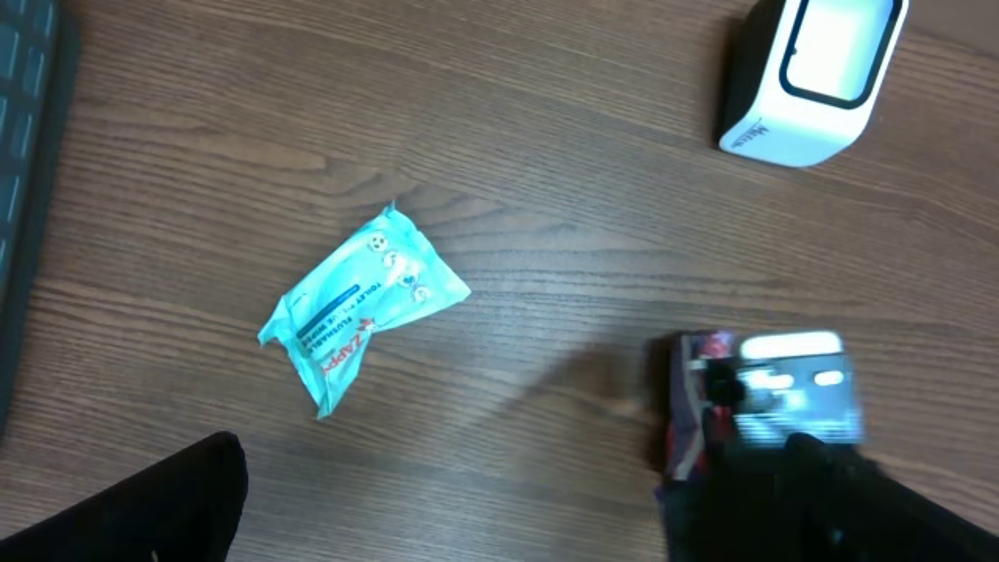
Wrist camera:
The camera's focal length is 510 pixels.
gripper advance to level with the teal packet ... 22.4 cm
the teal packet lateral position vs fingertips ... left 7.6 cm
